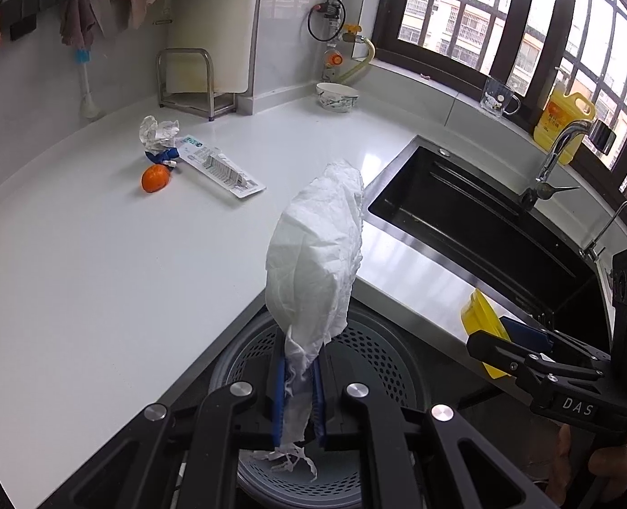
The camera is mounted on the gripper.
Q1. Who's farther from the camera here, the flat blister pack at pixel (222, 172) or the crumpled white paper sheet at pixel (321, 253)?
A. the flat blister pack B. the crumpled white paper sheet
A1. A

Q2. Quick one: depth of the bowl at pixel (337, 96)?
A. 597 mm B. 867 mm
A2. A

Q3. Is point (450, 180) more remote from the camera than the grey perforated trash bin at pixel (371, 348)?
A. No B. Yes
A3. B

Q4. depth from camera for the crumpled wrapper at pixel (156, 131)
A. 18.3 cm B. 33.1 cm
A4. B

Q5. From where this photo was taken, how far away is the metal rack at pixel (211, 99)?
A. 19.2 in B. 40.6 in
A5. A

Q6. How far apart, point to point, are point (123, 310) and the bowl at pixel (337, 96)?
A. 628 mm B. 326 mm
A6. A

